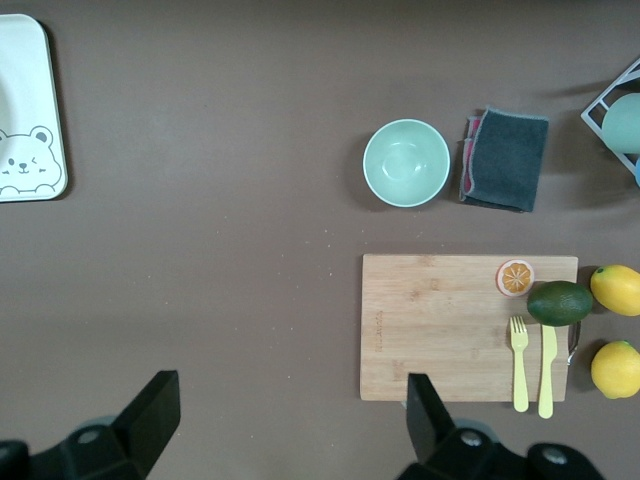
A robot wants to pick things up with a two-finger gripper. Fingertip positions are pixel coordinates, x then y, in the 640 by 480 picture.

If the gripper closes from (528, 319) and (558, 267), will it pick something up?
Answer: No

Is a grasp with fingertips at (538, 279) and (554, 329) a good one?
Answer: Yes

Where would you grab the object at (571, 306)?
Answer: [[545, 273], [567, 327]]

